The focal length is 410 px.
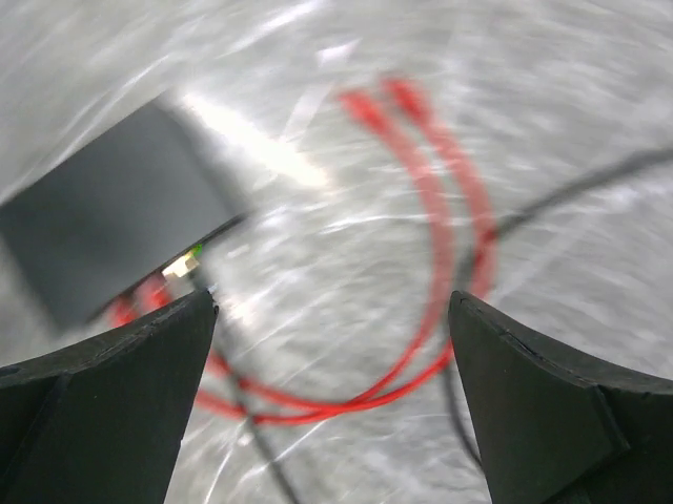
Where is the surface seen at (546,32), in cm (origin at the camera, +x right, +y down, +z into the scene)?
(14.4, -15.6, 29.3)

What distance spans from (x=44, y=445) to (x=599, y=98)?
0.352 metres

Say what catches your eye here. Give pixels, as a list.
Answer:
- red cables [348,406]

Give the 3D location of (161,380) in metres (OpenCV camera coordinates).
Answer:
(-0.048, 0.034, 0.108)

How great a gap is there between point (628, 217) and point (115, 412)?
33.1 cm

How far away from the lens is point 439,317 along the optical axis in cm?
30.1

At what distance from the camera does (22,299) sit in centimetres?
31.6

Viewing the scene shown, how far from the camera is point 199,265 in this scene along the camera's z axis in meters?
0.309

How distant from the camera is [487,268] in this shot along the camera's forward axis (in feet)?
0.981

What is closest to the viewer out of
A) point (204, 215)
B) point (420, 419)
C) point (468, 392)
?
point (468, 392)

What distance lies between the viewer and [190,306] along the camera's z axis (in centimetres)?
12.8

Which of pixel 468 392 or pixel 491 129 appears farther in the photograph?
pixel 491 129

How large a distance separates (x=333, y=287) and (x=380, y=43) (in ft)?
0.591

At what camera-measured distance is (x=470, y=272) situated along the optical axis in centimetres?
29.9

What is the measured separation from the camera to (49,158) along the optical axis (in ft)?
1.022

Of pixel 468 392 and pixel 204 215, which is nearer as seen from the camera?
pixel 468 392

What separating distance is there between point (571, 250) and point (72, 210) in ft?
1.163

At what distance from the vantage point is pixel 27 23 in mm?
309
